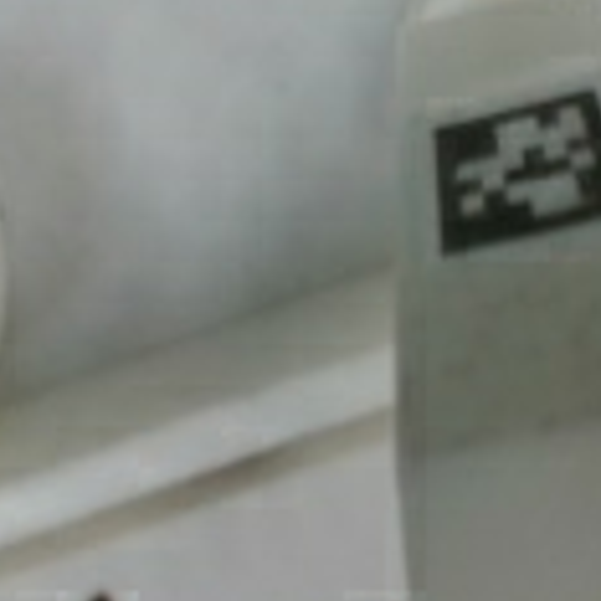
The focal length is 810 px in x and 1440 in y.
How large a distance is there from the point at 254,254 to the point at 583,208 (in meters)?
0.10

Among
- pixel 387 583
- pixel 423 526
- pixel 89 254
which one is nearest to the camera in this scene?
pixel 423 526

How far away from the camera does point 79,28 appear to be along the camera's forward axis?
6.53 inches

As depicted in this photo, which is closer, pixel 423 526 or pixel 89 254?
pixel 423 526

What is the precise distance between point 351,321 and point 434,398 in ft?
0.29

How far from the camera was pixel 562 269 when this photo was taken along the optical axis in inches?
3.07

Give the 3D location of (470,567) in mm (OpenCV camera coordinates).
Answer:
(15, 14, 72)

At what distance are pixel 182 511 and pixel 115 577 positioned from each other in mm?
15

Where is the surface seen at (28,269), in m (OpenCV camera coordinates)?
(-0.056, -0.004, 0.176)

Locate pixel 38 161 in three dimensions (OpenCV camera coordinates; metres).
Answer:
(-0.053, -0.016, 0.172)

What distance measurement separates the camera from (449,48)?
0.11 metres

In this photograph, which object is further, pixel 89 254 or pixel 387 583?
pixel 89 254

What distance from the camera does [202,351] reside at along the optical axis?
17.1 centimetres

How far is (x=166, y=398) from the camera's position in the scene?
161 millimetres

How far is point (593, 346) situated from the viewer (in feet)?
0.23

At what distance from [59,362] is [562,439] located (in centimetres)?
13.4

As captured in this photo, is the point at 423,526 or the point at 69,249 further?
the point at 69,249

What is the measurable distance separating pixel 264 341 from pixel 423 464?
97 mm

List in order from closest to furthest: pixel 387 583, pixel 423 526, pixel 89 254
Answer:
pixel 423 526
pixel 387 583
pixel 89 254

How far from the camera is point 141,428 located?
15.6cm

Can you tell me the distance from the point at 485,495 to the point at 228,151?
107 mm

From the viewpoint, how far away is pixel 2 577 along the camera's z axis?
0.526ft

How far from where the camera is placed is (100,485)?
0.511 feet
